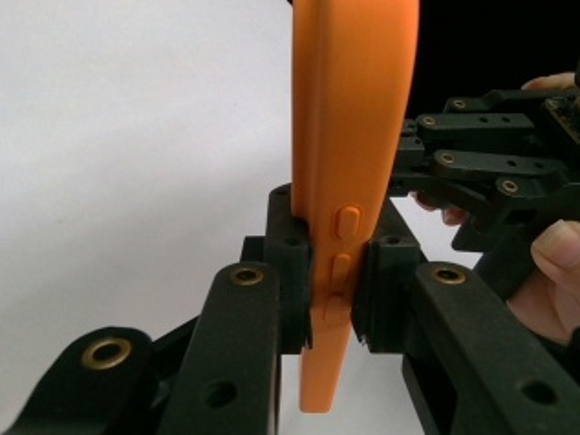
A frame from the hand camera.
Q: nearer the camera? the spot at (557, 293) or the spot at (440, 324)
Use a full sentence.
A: Checking the spot at (557, 293) against the spot at (440, 324), the one with less depth is the spot at (440, 324).
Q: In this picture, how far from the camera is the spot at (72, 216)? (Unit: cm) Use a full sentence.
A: The spot at (72, 216) sits 21.4 cm from the camera.
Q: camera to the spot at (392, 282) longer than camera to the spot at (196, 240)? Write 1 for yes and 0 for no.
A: 0
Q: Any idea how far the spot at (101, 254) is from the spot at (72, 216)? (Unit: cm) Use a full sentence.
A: The spot at (101, 254) and the spot at (72, 216) sit about 2.6 cm from each other.
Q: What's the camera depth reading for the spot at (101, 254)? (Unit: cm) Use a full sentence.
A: From the lens, the spot at (101, 254) is about 21.2 cm away.
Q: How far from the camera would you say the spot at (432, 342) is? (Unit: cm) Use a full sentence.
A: The estimated depth of the spot at (432, 342) from the camera is 6.6 cm.
